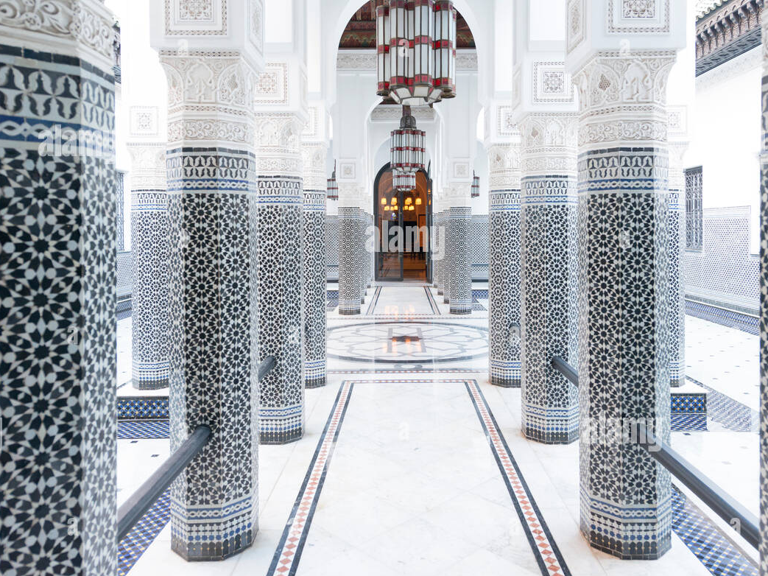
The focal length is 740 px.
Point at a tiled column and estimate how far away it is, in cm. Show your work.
Position in the image: (213, 298)
Edges: (206, 49), (217, 559)
Span in pixels = sqrt((217 - 206)**2 + (559 - 49)**2) = 510 px
Actual span ~ 271.9 cm
Distance = focal length * actual span / span in pixels = 740 * 271.9 / 510 = 394.5 cm
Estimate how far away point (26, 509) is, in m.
2.157
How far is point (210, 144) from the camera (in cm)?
392.0
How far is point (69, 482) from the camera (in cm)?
221.5
